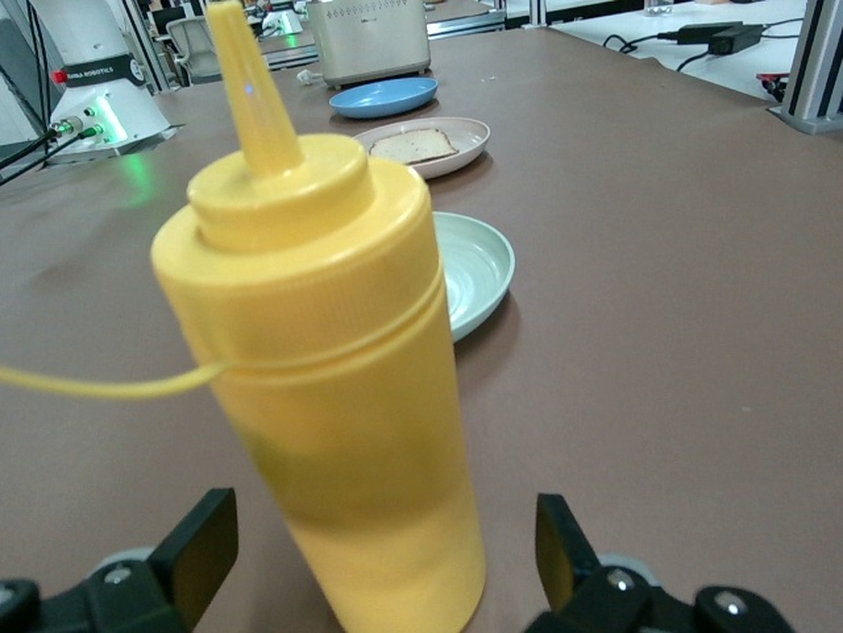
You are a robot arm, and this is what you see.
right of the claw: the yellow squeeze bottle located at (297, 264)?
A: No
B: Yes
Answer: A
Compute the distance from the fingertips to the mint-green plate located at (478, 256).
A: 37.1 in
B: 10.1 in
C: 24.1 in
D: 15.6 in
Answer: B
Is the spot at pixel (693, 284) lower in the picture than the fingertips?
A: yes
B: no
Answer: B
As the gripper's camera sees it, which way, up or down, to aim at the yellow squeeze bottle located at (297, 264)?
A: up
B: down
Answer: A
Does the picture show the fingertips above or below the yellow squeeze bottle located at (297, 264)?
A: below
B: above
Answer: A
